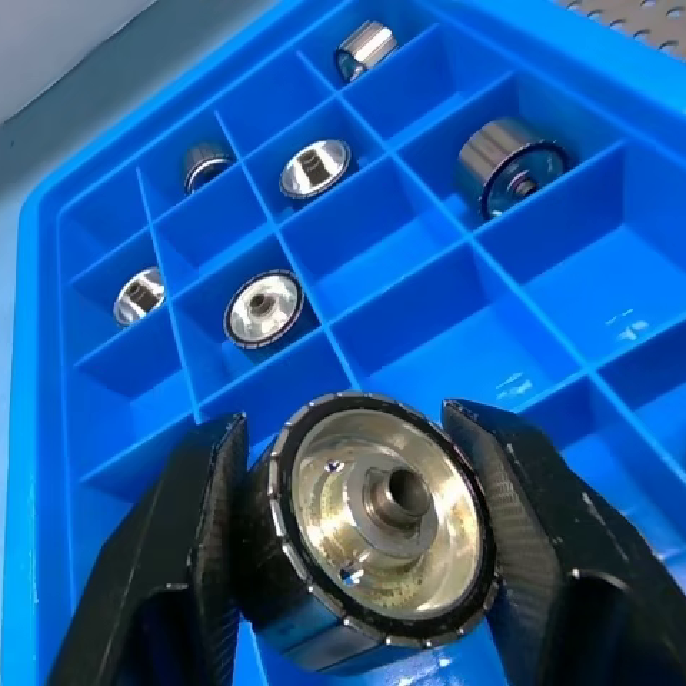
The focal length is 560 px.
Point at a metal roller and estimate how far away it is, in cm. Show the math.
Position in the image: (365, 550)
Edges: (310, 402), (397, 658)
Span in the image = √((397 − 310)² + (658 − 402)²) = 270 px
True span ≈ 3.9 cm
Depth = focal length × true span ÷ span in the image = 560 × 3.9 ÷ 270 = 8.1 cm
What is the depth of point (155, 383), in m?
0.243
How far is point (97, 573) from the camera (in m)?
0.067
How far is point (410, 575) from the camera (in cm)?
8.2
